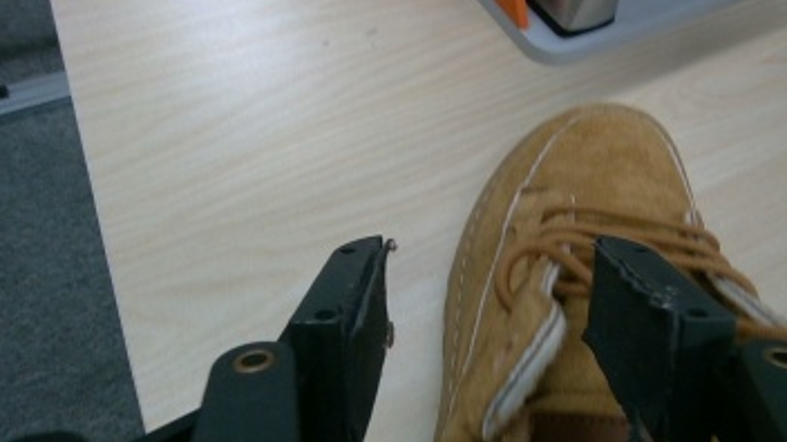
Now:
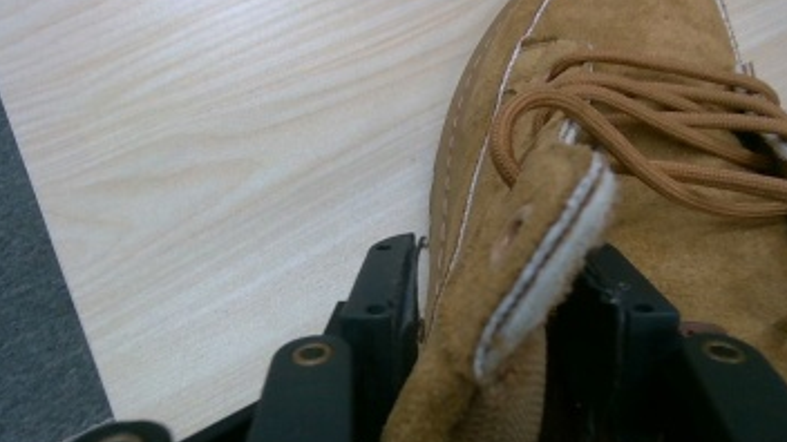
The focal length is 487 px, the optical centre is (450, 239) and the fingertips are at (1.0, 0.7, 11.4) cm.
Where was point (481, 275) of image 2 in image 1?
[487, 378]
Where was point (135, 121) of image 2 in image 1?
[202, 236]
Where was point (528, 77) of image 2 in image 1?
[526, 218]
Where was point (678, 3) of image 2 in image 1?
[642, 162]
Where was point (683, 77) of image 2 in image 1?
[644, 223]
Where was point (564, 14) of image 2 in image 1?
[554, 169]
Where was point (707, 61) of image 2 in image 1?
[664, 209]
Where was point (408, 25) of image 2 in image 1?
[429, 162]
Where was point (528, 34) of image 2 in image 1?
[526, 183]
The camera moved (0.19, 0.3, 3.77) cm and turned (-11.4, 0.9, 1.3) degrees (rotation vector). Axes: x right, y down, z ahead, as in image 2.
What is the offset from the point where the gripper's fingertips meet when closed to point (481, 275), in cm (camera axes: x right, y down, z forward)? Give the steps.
Match in image 1: (487, 378)
Lens distortion: small
Corrected for the turn = (487, 378) rotated by (11.4, -0.9, -1.3) degrees = (480, 277)
Shift in y = 277 - 275 = 2 px, too small to triangulate
Depth by eye ≈ 7.0 cm
Right of the camera = (x - centre x) * depth / focal length = (481 - 450) * 7.0 / 487 = 0.4 cm
Down from the camera = (y - centre y) * depth / focal length = (275 - 239) * 7.0 / 487 = 0.5 cm
Offset = (right, down, depth) - fingertips = (0.4, 0.5, 7.0) - (1.0, 0.7, 11.4) = (-0.6, -0.2, -4.4) cm
Is that point where the fingertips would close? maybe
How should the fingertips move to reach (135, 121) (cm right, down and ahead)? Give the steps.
Match in image 1: (202, 236)
Lens distortion: small
Corrected for the turn = (202, 236) rotated by (11.4, -0.9, -1.3) degrees = (186, 143)
Shift in x = 186 - 135 = 51 px
Pixels from centre = 186 - 450 = -264 px
Depth = (focal length * move right - pixels from centre * move ahead) / shift = (487 * 0.19 - (-264) * 3.77) / 51 = (92.53 - (-995.28)) / 51 = 1087.81 / 51 = 21.3 cm
Right of the camera ≈ -13.9 cm
Down from the camera ≈ -5.2 cm
Offset = (right, down, depth) - fingertips = (-13.9, -5.2, 21.3) - (1.0, 0.7, 11.4) = (-14.9, -5.9, 9.9) cm
Is that point where the fingertips would close? no
